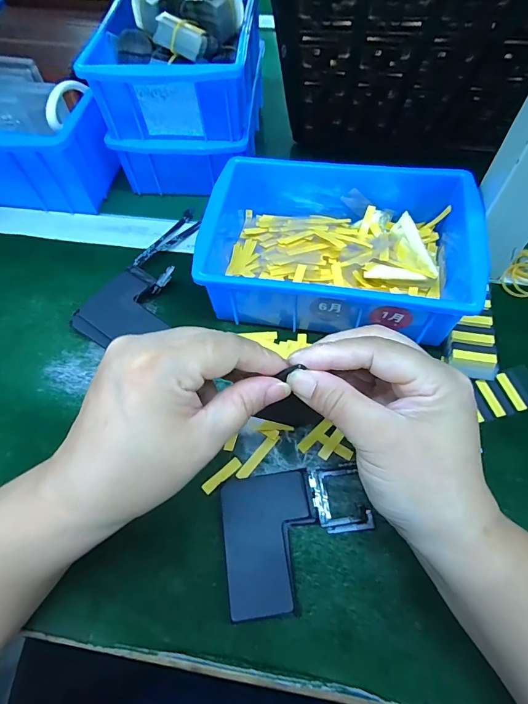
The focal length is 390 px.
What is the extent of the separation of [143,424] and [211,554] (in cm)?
12.7

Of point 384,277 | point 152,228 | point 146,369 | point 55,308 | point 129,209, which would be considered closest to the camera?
point 146,369

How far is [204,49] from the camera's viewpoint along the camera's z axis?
32.1 centimetres

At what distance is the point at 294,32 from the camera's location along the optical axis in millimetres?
276

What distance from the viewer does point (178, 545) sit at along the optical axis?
0.243 meters

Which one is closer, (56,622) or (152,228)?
(56,622)

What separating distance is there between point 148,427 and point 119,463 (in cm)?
1.8

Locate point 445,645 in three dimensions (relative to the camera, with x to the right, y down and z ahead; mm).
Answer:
(100, 162, 214)

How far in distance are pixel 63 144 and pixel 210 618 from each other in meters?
0.375

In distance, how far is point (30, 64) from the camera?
0.386 metres

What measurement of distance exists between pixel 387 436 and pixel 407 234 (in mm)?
204

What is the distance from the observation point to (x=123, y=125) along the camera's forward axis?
34.2 centimetres

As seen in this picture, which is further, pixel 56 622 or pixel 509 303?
pixel 509 303

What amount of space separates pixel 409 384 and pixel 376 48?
26.0 cm

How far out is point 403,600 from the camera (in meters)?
0.224

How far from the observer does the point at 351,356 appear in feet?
0.609

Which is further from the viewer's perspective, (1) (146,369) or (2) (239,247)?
(2) (239,247)

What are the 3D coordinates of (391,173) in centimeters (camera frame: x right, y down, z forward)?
(10.5, -14.8, 32.0)

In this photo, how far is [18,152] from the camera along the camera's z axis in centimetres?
33.5

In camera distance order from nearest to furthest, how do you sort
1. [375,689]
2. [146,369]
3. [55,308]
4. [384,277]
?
1. [146,369]
2. [375,689]
3. [384,277]
4. [55,308]

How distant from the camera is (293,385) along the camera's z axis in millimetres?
196

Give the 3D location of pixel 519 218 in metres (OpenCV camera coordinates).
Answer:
(0.184, -0.096, 0.281)

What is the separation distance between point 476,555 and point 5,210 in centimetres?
49.0
